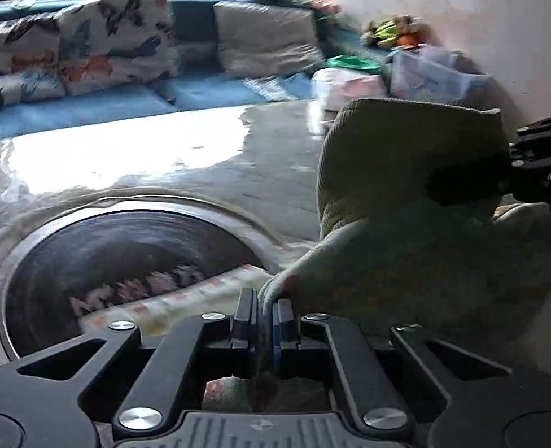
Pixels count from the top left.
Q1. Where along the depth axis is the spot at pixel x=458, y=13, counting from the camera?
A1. about 179 centimeters

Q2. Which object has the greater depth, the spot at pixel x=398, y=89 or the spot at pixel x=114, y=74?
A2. the spot at pixel x=398, y=89

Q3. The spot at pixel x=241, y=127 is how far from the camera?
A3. about 60 centimeters

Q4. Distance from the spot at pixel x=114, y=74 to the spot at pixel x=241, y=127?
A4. about 134 centimeters

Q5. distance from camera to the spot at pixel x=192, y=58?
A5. about 200 centimeters

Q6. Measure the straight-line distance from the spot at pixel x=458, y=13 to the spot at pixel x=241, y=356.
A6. about 222 centimeters

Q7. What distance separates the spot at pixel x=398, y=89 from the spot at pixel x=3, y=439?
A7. about 211 centimeters

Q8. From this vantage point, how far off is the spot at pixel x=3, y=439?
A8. about 5 centimeters

